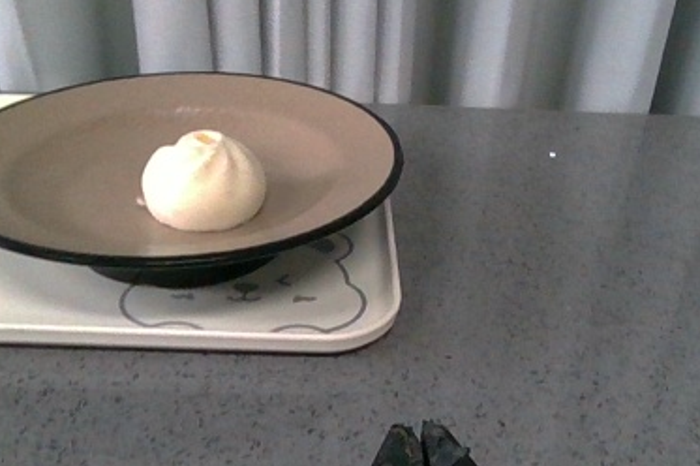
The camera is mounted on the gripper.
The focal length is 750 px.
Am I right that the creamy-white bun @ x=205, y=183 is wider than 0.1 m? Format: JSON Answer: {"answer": false}
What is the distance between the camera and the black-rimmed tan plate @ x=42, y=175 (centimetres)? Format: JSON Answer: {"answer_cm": 39}
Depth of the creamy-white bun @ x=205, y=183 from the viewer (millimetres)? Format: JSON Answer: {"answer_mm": 352}
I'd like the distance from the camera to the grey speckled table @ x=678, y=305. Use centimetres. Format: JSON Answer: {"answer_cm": 37}
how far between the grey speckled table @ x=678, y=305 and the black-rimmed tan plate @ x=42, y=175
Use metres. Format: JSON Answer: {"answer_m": 0.33}
